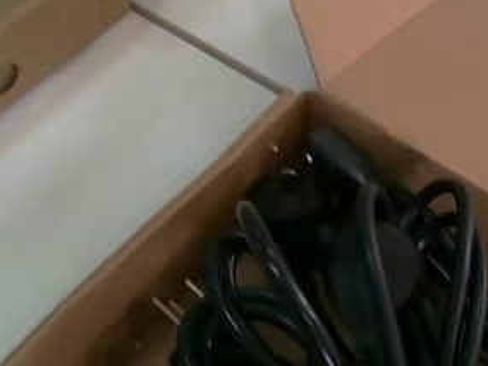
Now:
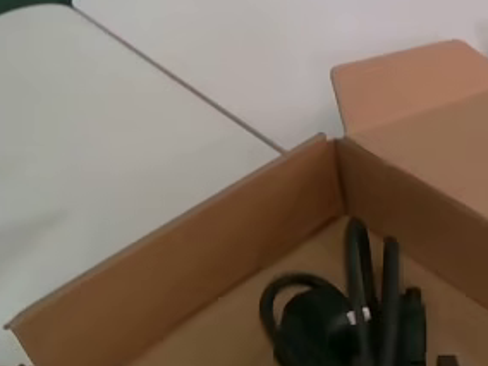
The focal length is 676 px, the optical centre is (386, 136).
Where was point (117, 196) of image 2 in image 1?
out of view
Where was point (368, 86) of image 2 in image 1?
out of view
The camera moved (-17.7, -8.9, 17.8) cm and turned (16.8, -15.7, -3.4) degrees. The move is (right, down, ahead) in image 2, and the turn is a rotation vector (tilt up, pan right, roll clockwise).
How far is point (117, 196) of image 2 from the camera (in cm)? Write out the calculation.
Same point in image 1: out of view, so can't triangulate
Depth by eye: about 40.9 cm
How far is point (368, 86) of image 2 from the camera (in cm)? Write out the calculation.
Same point in image 1: out of view, so can't triangulate
Depth by eye: about 40.4 cm
